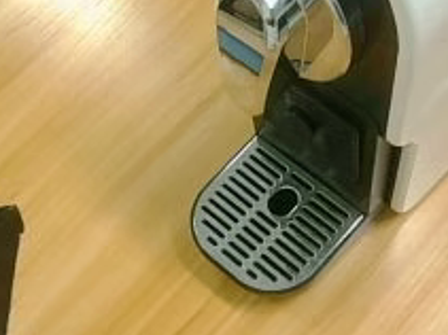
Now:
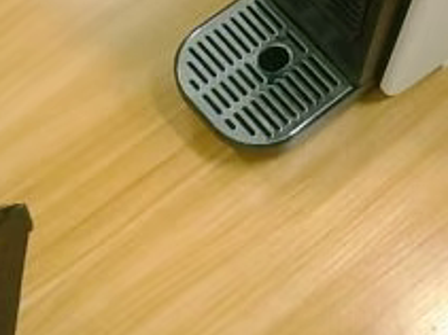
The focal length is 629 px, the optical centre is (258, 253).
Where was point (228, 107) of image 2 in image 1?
[247, 257]
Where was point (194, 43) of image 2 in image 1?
[206, 201]
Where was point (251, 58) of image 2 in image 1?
[261, 205]
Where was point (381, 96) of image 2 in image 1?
[393, 215]
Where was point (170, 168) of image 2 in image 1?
[202, 320]
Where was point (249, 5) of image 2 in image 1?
[252, 154]
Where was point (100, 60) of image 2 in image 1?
[123, 225]
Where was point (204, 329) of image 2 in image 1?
out of view
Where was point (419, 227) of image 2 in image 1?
out of view
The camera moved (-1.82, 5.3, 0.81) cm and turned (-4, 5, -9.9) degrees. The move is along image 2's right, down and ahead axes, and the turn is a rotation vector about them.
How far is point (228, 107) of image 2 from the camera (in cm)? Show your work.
Match in image 1: (247, 257)
Lens distortion: small
Corrected for the turn = (247, 257) rotated by (4, -5, 9.9) degrees = (195, 206)
Disparity in y = 206 - 107 = 99 px
Pixels from centre = 206 - 253 = -47 px
Depth = (focal length · move down - pixels from centre · move ahead) / disparity = (629 · 5.3 - (-47) · 0.81) / 99 = (3333.7 - (-38.07)) / 99 = 3371.77 / 99 = 34.1 cm
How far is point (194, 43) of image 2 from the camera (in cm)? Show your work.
Match in image 1: (206, 201)
Lens distortion: small
Corrected for the turn = (206, 201) rotated by (4, -5, 9.9) degrees = (164, 143)
Disparity in y = 143 - 43 = 100 px
Pixels from centre = 143 - 253 = -110 px
Depth = (focal length · move down - pixels from centre · move ahead) / disparity = (629 · 5.3 - (-110) · 0.81) / 100 = (3333.7 - (-89.1)) / 100 = 3422.8 / 100 = 34.2 cm
